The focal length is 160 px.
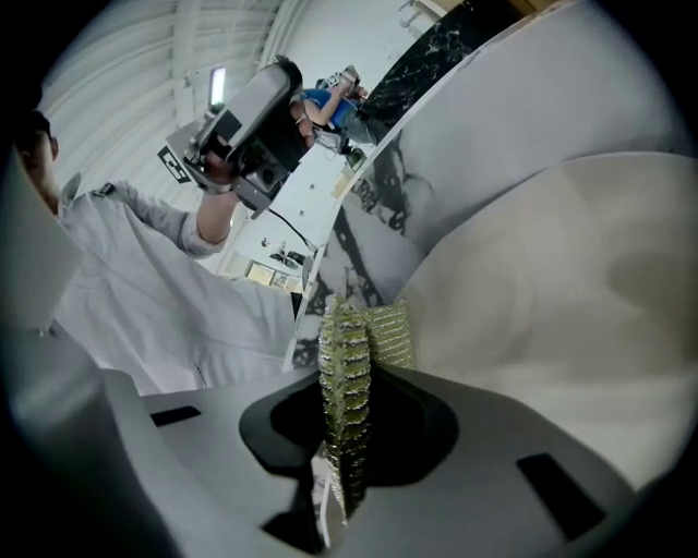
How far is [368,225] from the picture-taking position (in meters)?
0.17

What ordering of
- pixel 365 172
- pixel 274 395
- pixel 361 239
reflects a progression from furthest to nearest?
pixel 361 239
pixel 365 172
pixel 274 395

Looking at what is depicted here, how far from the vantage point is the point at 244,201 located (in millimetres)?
176

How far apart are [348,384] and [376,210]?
15.7 cm

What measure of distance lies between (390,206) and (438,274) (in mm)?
83

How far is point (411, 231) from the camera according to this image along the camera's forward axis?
0.18 m

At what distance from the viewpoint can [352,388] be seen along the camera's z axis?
0.247ft

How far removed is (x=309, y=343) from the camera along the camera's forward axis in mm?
114

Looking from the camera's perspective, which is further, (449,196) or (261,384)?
(449,196)

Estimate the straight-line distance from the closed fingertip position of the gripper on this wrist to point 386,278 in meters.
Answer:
0.09

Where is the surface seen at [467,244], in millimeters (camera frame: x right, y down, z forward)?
(91, -29, 116)

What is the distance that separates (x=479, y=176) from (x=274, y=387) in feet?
0.65

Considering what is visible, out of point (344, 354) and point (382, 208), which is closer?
point (344, 354)

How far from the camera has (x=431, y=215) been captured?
0.16 metres

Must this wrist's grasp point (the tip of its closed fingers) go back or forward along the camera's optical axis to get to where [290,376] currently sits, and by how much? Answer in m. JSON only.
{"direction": "back", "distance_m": 0.027}

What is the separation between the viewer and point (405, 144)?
103 millimetres

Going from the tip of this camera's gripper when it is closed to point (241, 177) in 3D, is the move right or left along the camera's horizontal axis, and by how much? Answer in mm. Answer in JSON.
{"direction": "left", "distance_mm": 119}

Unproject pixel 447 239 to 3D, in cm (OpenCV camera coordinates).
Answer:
(8.2, -3.6, 13.0)

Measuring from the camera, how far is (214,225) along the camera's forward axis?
8.74 inches

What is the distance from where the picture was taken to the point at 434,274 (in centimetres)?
12.9

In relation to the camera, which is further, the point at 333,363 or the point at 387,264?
the point at 387,264

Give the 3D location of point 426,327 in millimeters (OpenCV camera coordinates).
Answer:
(59, 38, 123)

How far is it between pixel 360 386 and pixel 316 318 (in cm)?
5.9

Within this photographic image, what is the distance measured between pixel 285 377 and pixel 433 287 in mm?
122

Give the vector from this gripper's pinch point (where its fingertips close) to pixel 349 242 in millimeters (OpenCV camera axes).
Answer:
(4, -88, 44)

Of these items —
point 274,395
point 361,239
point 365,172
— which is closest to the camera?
point 274,395

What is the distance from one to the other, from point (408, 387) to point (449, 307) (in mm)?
72
